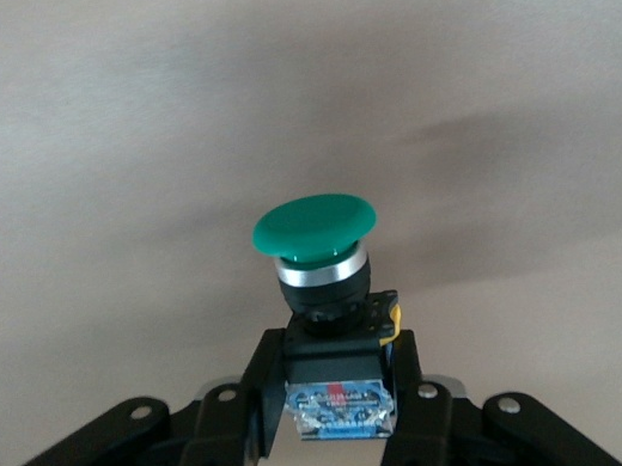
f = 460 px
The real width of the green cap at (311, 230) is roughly 3.7cm.
